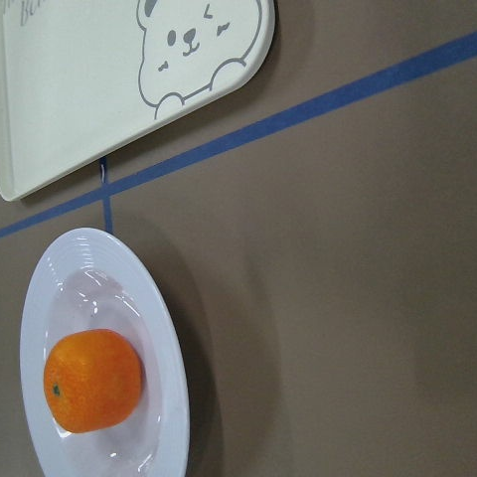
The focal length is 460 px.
Measuring x from the photo's centre, increasing to the right, is the tray at (90,75)'s horizontal error positive or negative? negative
One statement says the plate at (90,283) is right of the image centre; another says it is left. Which should be accepted, the first or the second? the second
